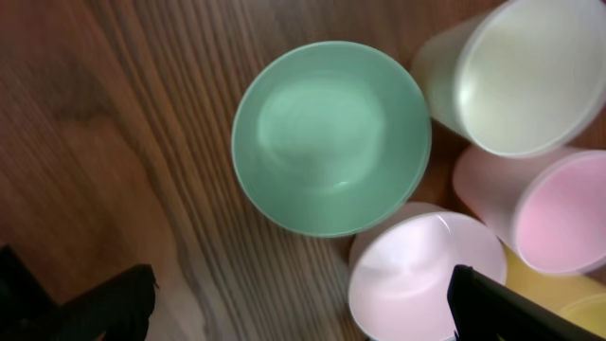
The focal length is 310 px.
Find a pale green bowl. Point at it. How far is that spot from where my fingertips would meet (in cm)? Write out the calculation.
Where the fingertips would meet: at (300, 280), depth ≈ 9.5 cm
Pale green bowl: at (331, 138), depth ≈ 23.7 cm
Forward = object depth − fingertip depth = 23.7 − 9.5 = 14.2 cm
Right of the fingertips ≈ 2.2 cm
Down from the fingertips ≈ -5.9 cm
Distance = √(forward² + right² + down²) = √(14.2² + 2.2² + (-5.9)²) = 15.5 cm
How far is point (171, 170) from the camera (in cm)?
23.3
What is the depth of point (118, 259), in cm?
25.1
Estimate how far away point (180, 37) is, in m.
0.206
